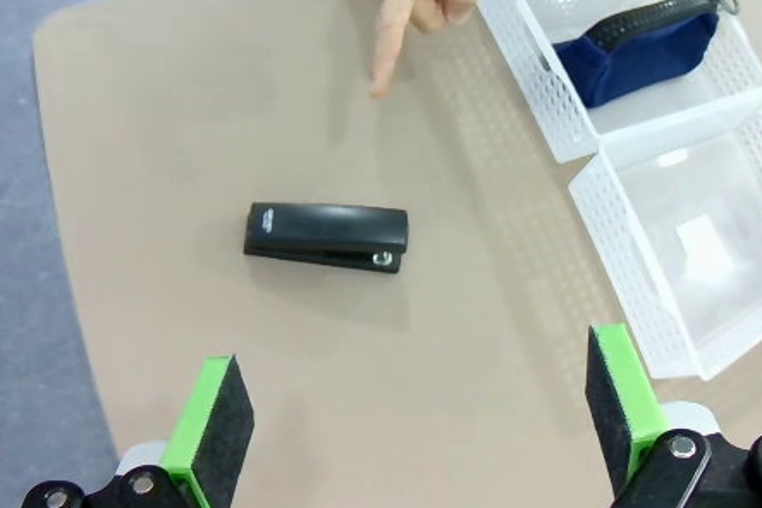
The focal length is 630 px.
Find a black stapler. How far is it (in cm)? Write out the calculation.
Location: (325, 238)
Endpoints: (246, 225), (406, 242)
Apparent span = sqrt((406 - 246)^2 + (242 - 225)^2) = 161 px
Real span ≈ 11.3 cm
Distance = focal length * real span / apparent span = 630 * 11.3 / 161 = 44.2 cm
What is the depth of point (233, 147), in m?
0.49
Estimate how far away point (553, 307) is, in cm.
50.1
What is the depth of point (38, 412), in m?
1.12
